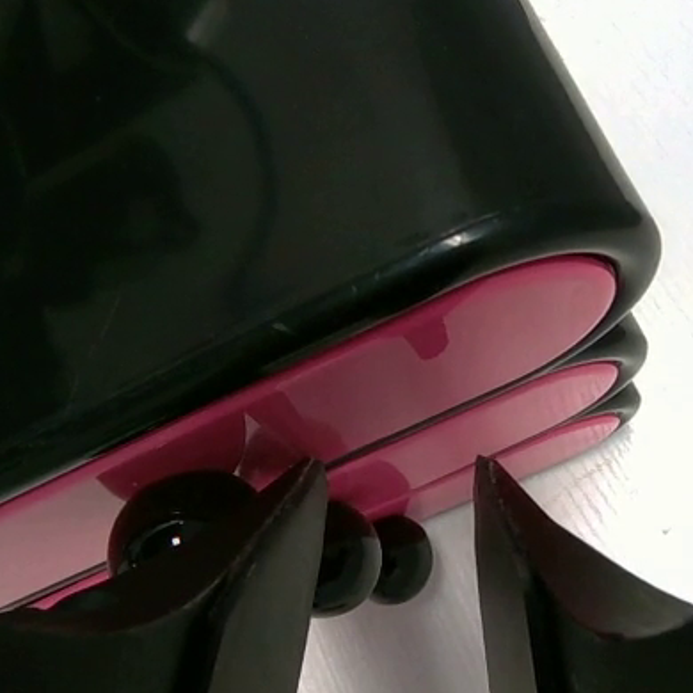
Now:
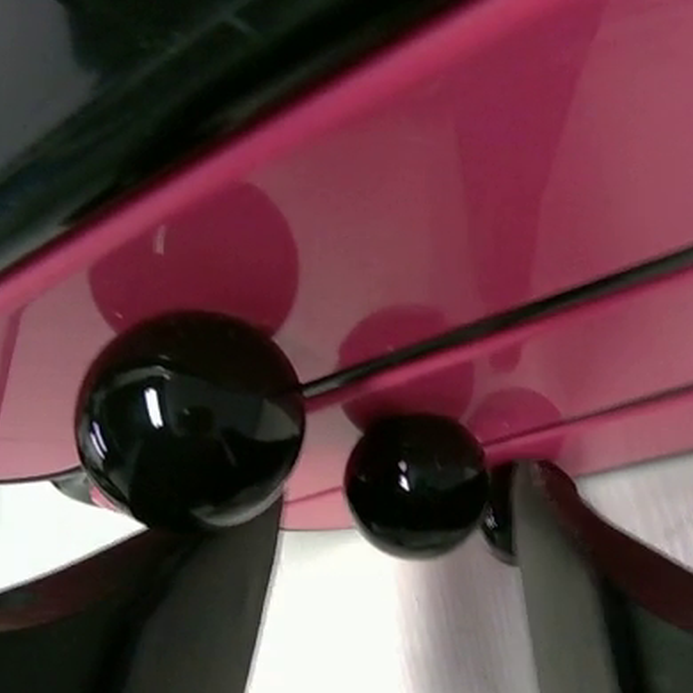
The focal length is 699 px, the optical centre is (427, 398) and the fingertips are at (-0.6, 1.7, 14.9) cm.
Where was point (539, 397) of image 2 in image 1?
[398, 477]
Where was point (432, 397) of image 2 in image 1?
[340, 494]
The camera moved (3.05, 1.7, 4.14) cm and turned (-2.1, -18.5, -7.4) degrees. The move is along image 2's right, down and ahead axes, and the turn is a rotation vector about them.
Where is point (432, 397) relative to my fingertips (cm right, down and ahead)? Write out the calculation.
In image 1: (340, 494)
Lens distortion: small
With the camera's turn undone = (340, 494) rotated by (2.1, 18.5, 7.4) degrees = (557, 471)
Disparity in x = 557 - 432 = 125 px
Pixels from centre = 557 - 427 = 130 px
Depth = (focal length * move right - pixels from centre * move ahead) / disparity = (699 * 3.05 - 130 * 4.14) / 125 = (2131.95 - 538.2) / 125 = 1593.75 / 125 = 12.8 cm
Right of the camera = (x - centre x) * depth / focal length = (432 - 427) * 12.8 / 699 = 0.1 cm
Down from the camera = (y - centre y) * depth / focal length = (397 - 398) * 12.8 / 699 = 0.0 cm
Offset = (right, down, depth) - fingertips = (0.1, 0.0, 12.8) - (-0.6, 1.7, 14.9) = (0.7, -1.7, -2.1) cm
If I closed now, would that point be between the fingertips? no
